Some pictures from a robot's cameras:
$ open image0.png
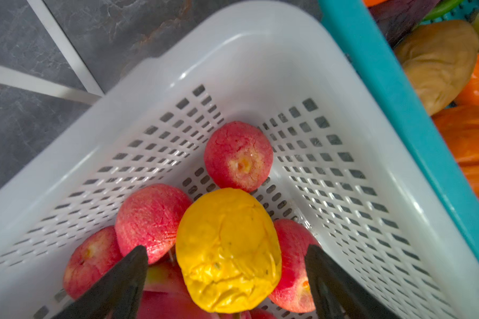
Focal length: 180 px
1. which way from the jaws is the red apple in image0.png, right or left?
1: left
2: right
1
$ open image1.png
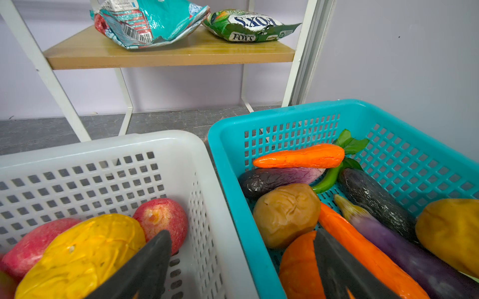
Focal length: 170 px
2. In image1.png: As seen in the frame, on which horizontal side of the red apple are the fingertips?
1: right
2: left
1
